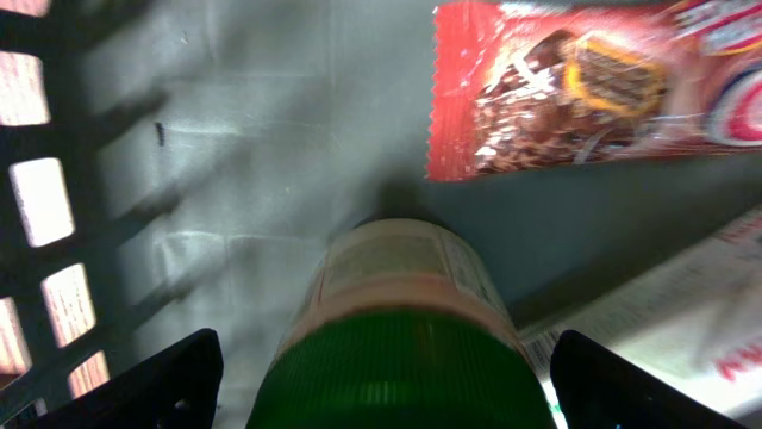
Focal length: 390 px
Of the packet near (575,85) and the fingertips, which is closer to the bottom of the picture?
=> the fingertips
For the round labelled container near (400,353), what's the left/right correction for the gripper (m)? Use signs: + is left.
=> -0.004
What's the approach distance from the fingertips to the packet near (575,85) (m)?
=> 0.041
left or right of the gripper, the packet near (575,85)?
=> right
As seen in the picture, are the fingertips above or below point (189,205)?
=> below
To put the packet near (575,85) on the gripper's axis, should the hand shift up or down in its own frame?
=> up
